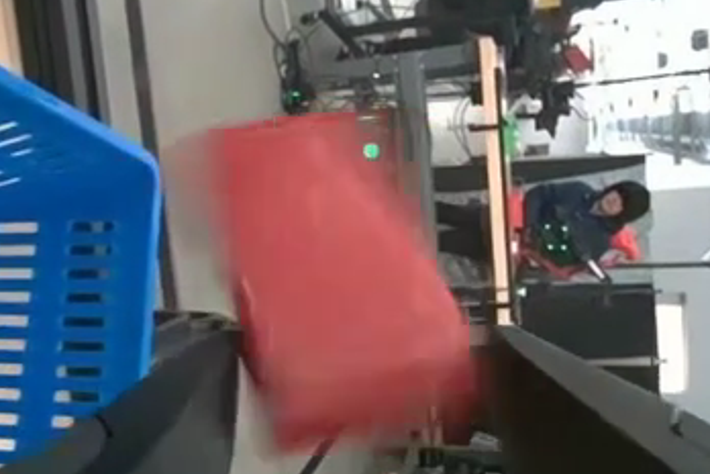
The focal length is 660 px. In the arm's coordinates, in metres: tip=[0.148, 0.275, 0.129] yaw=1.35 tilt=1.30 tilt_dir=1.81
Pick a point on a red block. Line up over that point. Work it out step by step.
Red block: at (337, 285)
Where the gripper would land: (371, 357)
Error right in the picture ≈ -0.002 m
Error up in the picture ≈ 0.012 m
Picture right, in the arm's axes = (cos(yaw), sin(yaw)) = (cos(1.35), sin(1.35)) = (0.219, 0.976)
Picture up, in the arm's axes = (-sin(yaw), cos(yaw)) = (-0.976, 0.219)
Move = error right × picture right + error up × picture up = -0.002 × (0.219, 0.976) + 0.012 × (-0.976, 0.219) = (-0.012, 0.001) m
New position = tip + move = (0.148, 0.275) + (-0.012, 0.001) = (0.136, 0.276) m
Length of the move = √((-0.012)² + 0.001²) = 0.012 m
Lined up to begin with (within 0.02 m)? 0.012 < 0.02, so yes
